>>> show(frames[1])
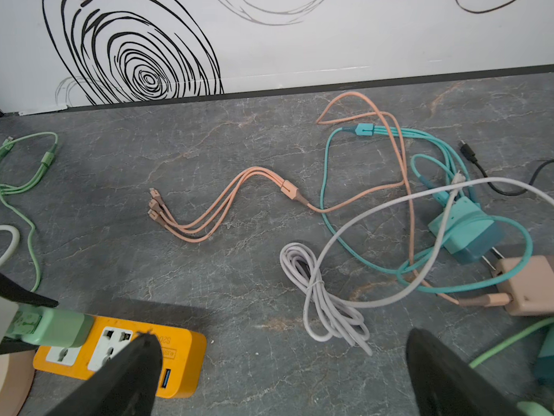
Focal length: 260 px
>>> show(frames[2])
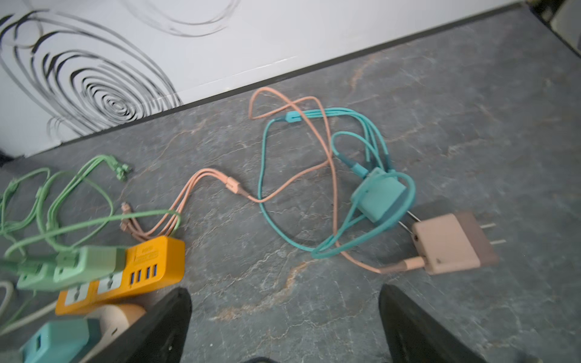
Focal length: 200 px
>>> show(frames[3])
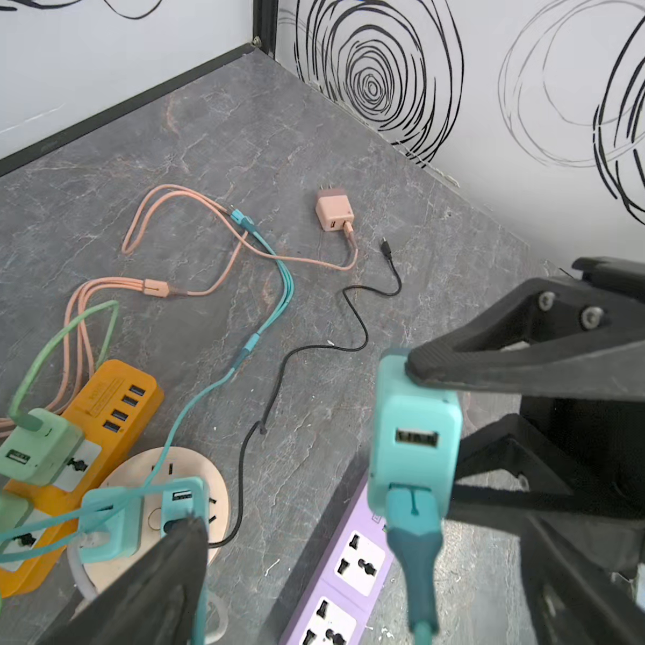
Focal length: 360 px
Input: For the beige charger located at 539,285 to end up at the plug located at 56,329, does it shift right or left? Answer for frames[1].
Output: left
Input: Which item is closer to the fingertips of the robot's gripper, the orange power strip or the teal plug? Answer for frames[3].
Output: teal plug
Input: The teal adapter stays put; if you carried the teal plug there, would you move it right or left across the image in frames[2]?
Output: left
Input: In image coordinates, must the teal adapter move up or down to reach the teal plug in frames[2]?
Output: up
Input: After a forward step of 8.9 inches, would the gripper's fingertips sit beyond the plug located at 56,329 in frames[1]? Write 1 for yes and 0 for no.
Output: 1
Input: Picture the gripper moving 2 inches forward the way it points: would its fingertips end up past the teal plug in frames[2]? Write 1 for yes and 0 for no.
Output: 0
